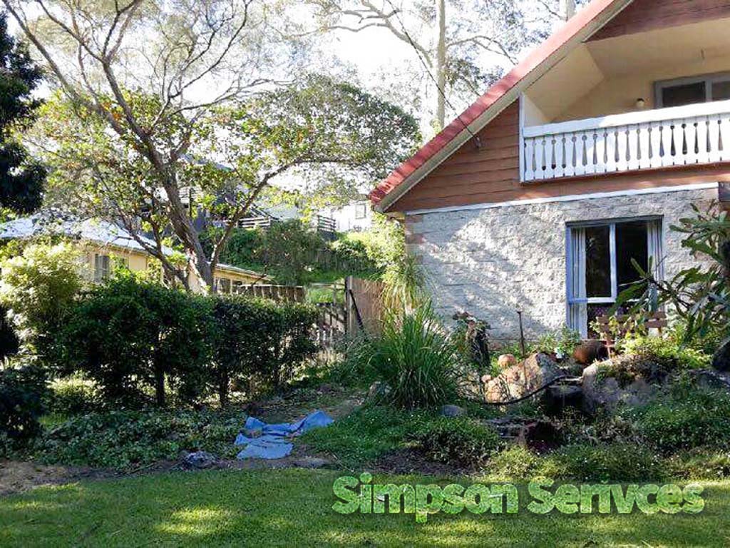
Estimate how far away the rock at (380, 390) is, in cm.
816.4
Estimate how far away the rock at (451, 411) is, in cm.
760.9
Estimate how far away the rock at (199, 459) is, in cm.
642.6
